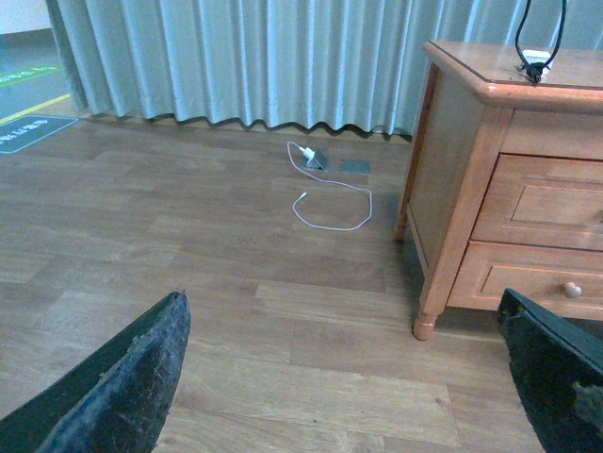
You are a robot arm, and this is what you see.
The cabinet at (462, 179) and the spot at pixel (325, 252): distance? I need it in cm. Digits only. 50.8
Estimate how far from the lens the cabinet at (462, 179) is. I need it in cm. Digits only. 55.7
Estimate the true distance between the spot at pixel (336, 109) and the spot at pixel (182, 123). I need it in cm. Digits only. 73.9
